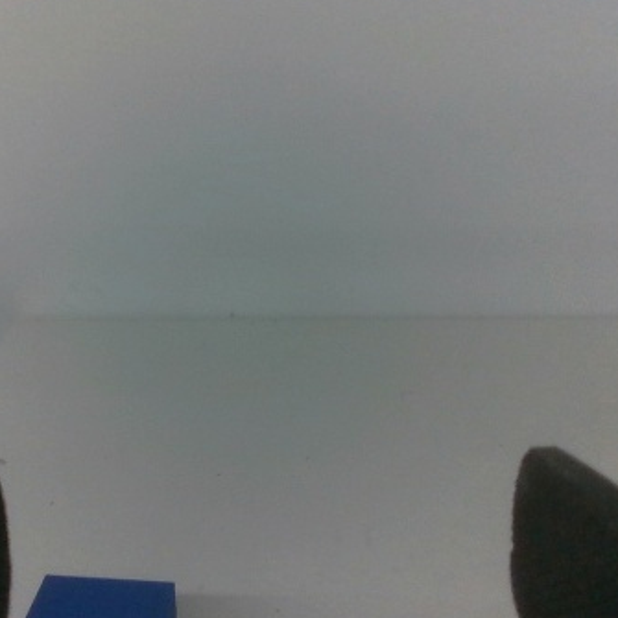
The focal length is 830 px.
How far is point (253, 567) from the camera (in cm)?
40.0
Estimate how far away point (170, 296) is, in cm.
65.8
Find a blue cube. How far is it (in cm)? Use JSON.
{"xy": [98, 606], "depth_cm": 30.2}
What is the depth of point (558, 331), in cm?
62.6
